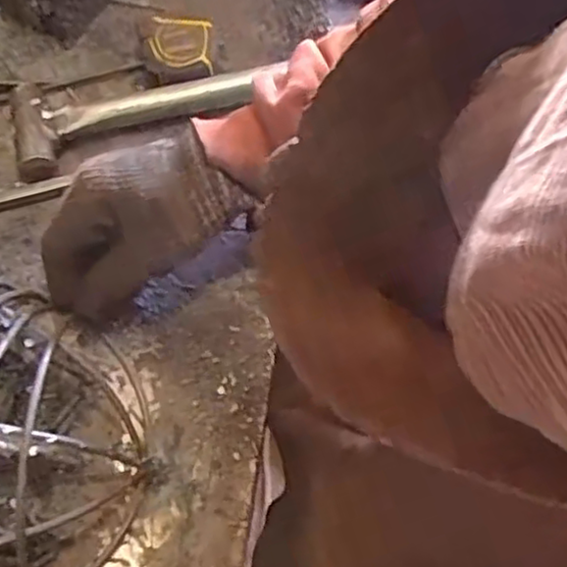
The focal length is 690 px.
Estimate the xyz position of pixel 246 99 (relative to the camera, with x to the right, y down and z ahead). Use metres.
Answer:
(-0.031, -0.143, 0.556)

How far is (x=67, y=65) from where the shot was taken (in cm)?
56.9

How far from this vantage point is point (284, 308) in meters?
0.24

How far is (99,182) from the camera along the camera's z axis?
16.14 inches

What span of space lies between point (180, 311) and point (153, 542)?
0.16 m

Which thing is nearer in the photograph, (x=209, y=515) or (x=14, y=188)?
(x=209, y=515)

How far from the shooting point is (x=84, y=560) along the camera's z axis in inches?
16.59

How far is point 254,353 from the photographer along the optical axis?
481mm

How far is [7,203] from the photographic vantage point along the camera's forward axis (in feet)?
1.71

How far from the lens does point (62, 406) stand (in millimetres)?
460

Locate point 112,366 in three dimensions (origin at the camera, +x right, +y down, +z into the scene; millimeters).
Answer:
(-122, 59, 478)

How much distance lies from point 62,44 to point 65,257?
0.776 feet

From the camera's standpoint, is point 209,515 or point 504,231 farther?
point 209,515

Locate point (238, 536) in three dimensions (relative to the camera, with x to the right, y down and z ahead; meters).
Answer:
(-0.029, 0.162, 0.428)

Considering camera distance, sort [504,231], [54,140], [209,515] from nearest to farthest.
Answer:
[504,231] < [209,515] < [54,140]

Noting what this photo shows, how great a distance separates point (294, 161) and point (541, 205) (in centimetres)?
12.1

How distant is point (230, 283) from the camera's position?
502 millimetres

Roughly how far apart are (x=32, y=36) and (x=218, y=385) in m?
0.34

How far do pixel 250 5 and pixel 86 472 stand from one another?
405mm

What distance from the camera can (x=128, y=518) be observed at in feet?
1.41

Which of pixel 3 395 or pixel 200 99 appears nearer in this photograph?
pixel 3 395

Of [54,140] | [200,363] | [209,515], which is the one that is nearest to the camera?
[209,515]

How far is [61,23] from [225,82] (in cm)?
16.1
